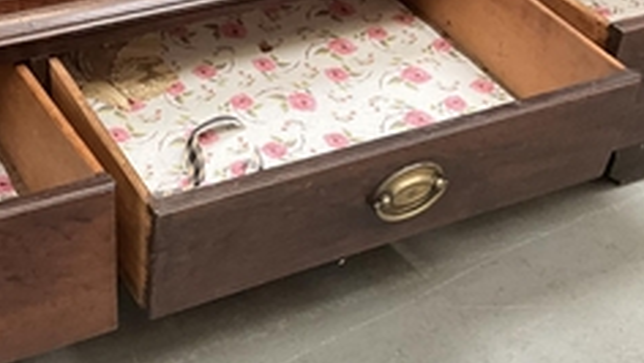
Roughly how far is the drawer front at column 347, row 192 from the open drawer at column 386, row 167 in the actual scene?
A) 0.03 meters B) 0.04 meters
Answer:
B
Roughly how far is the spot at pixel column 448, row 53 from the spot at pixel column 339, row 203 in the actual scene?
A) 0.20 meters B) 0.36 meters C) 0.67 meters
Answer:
B
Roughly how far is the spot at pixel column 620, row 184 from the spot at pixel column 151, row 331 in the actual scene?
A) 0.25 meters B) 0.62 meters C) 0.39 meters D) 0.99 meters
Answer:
B
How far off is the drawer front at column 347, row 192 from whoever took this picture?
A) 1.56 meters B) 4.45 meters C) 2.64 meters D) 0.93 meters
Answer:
A
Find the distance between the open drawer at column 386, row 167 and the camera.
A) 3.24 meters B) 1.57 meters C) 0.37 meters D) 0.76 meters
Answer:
B
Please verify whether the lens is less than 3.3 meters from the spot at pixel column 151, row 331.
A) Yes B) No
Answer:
A
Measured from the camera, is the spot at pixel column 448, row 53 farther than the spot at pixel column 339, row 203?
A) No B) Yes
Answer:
B
